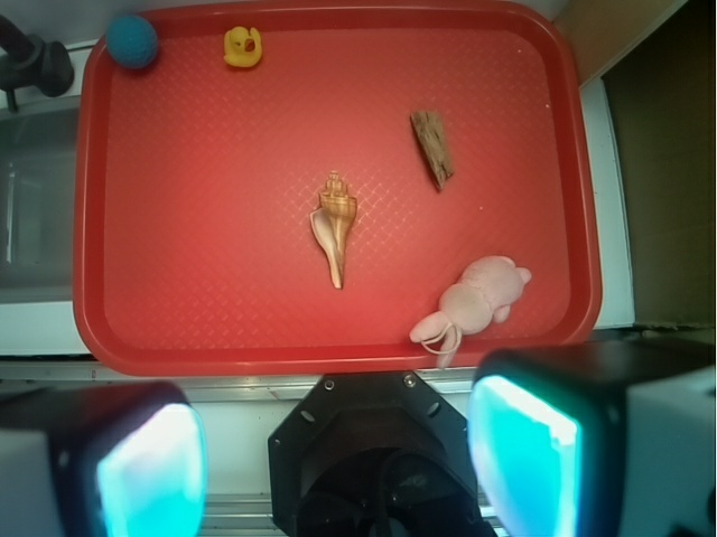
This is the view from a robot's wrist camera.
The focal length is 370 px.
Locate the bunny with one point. [477, 298]
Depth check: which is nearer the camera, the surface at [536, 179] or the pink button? I can't answer that: there isn't a pink button in the photo.
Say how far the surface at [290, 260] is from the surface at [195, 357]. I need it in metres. 0.102 meters
